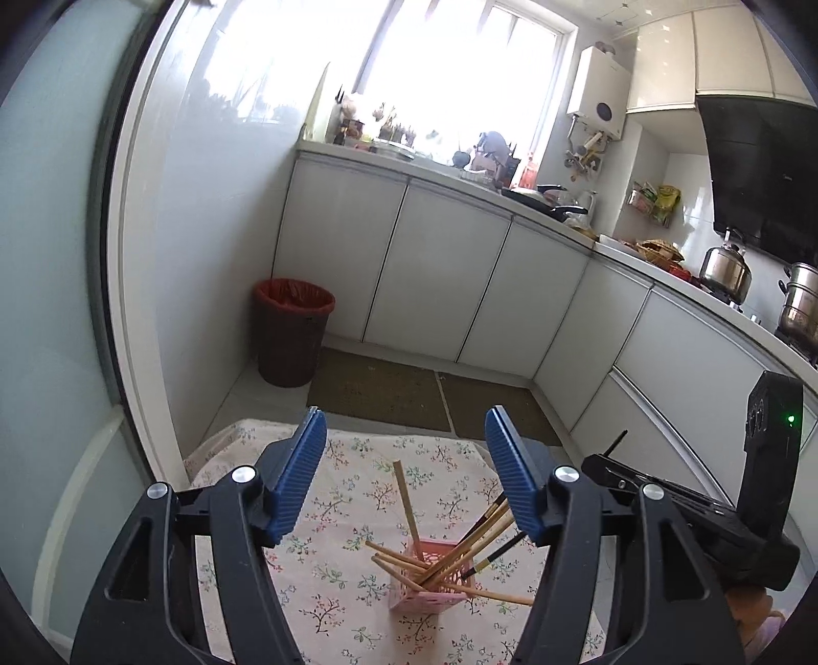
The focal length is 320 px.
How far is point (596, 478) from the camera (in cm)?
16.9
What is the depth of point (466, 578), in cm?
26.8
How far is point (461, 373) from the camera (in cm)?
137.6
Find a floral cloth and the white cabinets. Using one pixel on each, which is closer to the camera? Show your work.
Floral cloth: pixel (347, 517), depth ≈ 39.9 cm
White cabinets: pixel (435, 270), depth ≈ 113.8 cm
Compare the depths: 39.9 < 113.8
Answer: floral cloth
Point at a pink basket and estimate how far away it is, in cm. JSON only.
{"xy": [432, 588], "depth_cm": 26.2}
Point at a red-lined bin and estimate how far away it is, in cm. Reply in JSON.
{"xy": [294, 333], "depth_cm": 89.6}
